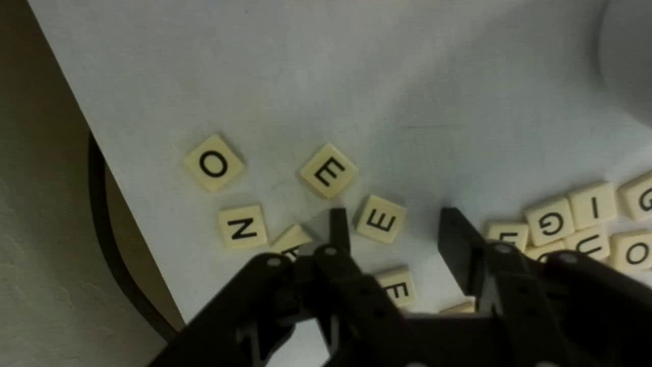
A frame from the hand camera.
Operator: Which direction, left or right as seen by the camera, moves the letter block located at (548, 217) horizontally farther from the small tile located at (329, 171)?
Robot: right
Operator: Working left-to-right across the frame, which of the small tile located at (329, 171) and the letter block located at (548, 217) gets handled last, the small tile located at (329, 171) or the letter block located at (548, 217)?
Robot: the letter block
